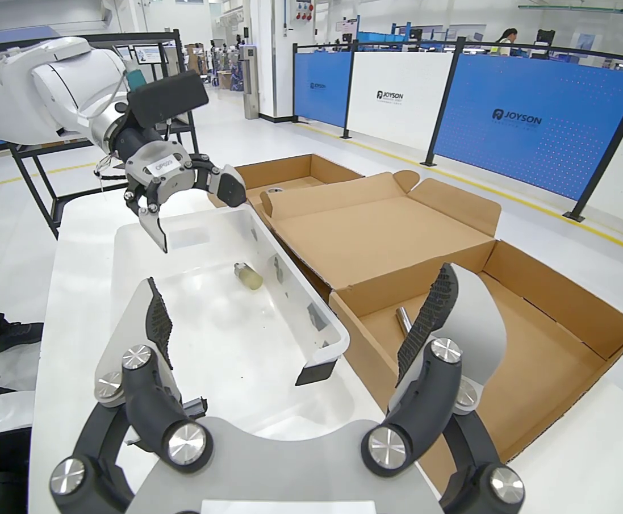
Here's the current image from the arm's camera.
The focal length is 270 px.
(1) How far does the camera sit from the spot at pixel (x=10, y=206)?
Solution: 198cm
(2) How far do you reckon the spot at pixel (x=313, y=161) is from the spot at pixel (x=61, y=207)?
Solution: 120cm
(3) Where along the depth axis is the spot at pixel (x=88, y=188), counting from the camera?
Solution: 213cm
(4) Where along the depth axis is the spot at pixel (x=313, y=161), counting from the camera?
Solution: 78cm
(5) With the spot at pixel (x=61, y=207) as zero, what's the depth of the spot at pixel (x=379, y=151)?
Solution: 223cm
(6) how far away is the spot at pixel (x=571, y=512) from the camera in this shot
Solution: 21cm
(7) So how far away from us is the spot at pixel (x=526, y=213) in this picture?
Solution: 225cm
